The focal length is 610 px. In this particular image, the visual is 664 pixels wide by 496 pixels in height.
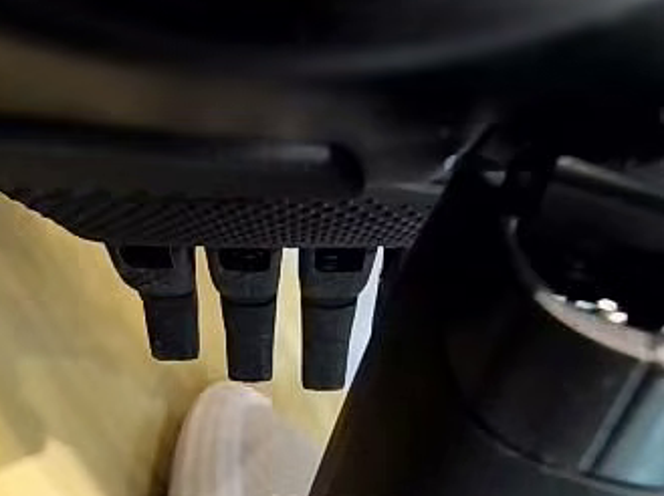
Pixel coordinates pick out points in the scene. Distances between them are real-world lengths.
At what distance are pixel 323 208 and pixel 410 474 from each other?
0.033 metres

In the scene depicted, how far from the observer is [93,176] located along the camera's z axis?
2.41 inches

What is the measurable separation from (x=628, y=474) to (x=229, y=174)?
4.3 cm

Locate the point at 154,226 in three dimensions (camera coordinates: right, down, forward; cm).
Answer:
(-2.5, -0.3, 8.8)

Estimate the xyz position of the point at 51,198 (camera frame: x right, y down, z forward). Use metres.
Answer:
(-0.036, -0.006, 0.079)

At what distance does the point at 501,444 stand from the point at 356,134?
0.095 feet

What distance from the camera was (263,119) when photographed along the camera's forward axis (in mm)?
53

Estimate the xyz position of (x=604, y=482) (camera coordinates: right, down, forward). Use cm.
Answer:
(2.3, 1.9, 5.0)

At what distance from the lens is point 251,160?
5.7 centimetres

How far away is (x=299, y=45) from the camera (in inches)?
1.90

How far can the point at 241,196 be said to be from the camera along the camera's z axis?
0.214 ft

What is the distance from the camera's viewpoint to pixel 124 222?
8.6cm

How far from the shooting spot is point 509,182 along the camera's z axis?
0.053 meters

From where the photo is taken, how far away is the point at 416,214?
7.8 cm

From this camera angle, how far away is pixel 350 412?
6.7 centimetres
